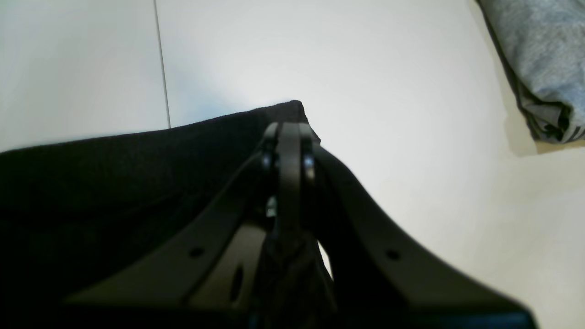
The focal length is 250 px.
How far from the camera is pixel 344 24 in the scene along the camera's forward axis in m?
0.23

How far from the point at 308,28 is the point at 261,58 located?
0.05 metres

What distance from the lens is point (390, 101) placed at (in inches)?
8.87

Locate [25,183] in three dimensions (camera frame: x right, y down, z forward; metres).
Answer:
(-0.197, 0.014, 0.183)

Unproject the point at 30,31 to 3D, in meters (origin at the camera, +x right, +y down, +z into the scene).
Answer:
(-0.234, -0.119, 0.221)

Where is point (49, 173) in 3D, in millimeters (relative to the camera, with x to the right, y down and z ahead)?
(-181, 7, 187)

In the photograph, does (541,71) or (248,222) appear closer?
(248,222)

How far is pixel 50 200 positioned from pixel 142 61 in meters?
0.13

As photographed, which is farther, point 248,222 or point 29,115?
point 29,115

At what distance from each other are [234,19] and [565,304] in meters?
0.38

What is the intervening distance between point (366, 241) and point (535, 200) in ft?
0.83

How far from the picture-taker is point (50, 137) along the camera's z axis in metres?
0.21

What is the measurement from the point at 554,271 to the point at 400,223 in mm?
141

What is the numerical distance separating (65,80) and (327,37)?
0.23m

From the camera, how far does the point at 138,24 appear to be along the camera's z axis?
22.5 cm

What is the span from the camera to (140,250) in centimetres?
17.8

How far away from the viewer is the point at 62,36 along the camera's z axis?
221 millimetres

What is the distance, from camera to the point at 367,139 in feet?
0.72

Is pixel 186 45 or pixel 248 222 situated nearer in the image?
pixel 248 222

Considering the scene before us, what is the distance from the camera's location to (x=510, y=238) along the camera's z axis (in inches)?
8.38

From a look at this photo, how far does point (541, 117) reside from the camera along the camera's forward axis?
0.693 ft
